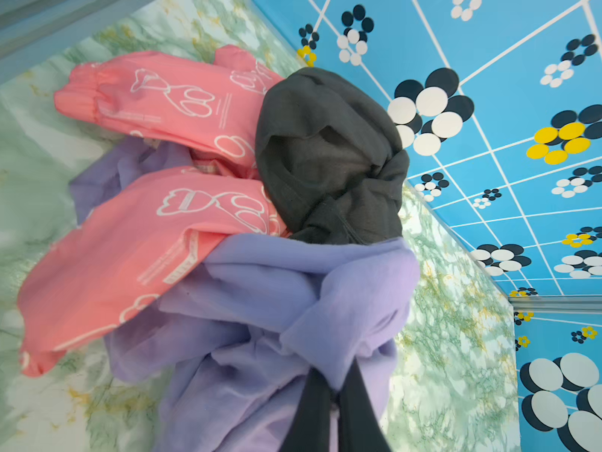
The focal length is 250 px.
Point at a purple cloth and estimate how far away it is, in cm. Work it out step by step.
Position in the image: (133, 159)
Edges: (72, 197), (174, 143)
Span in the image = √((174 − 72)² + (197 − 143)²) = 115 px
True span ≈ 9.9 cm
Depth = focal length × true span ÷ span in the image = 250 × 9.9 ÷ 115 = 21.5 cm
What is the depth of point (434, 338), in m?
0.52
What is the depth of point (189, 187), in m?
0.18
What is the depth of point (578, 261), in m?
0.66
